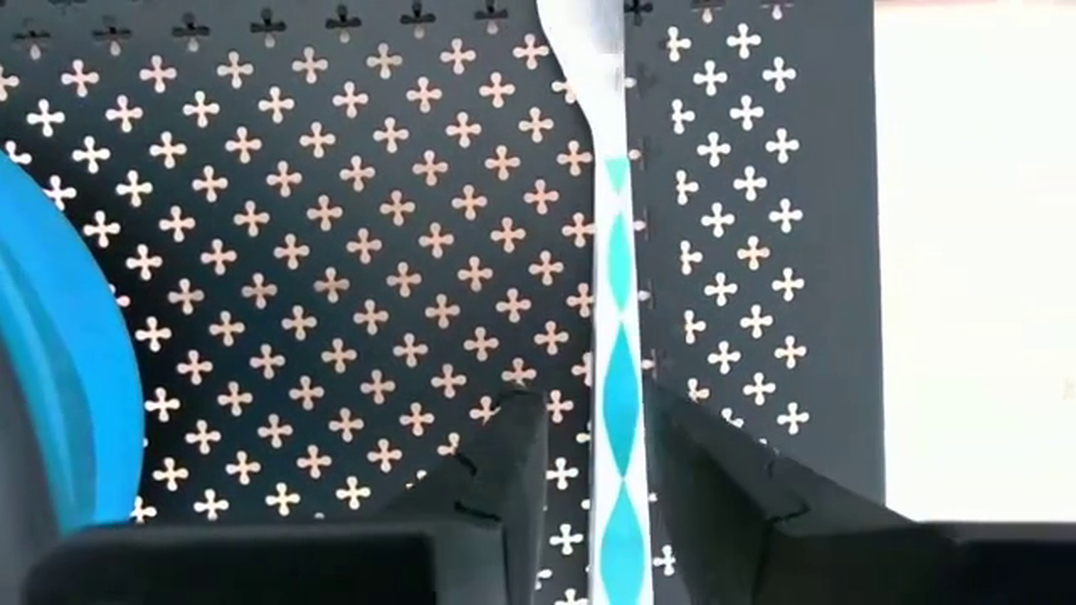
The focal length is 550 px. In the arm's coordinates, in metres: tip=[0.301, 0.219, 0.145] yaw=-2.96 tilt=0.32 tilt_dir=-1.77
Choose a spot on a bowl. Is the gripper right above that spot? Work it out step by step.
Bowl: at (69, 370)
Spot straight below the gripper: (583, 392)
Error right in the image ≈ -0.089 m
Error up in the image ≈ 0.010 m
Image right, in the arm's axes = (cos(yaw), sin(yaw)) = (cos(-2.96), sin(-2.96)) = (-0.984, -0.181)
Image up, in the arm's axes = (-sin(yaw), cos(yaw)) = (0.181, -0.984)
Move = error right · image right + error up · image up = -0.089 · (-0.984, -0.181) + 0.010 · (0.181, -0.984) = (0.089, 0.006) m
Target = tip + move = (0.301, 0.219) + (0.089, 0.006) = (0.390, 0.225) m
Distance to move = √(0.089² + 0.006²) = 0.089 m
Lined up (within 0.02 m)? 0.089 ≥ 0.02, so no
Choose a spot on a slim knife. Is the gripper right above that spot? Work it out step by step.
Slim knife: at (621, 336)
Spot straight below the gripper: (583, 392)
Error right in the image ≈ 0.007 m
Error up in the image ≈ 0.013 m
Image right, in the arm's axes = (cos(yaw), sin(yaw)) = (cos(-2.96), sin(-2.96)) = (-0.984, -0.181)
Image up, in the arm's axes = (-sin(yaw), cos(yaw)) = (0.181, -0.984)
Move = error right · image right + error up · image up = 0.007 · (-0.984, -0.181) + 0.013 · (0.181, -0.984) = (-0.005, -0.014) m
Target = tip + move = (0.301, 0.219) + (-0.005, -0.014) = (0.296, 0.205) m
Distance to move = √((-0.005)² + (-0.014)²) = 0.015 m
Lined up (within 0.02 m)? 0.015 < 0.02, so yes
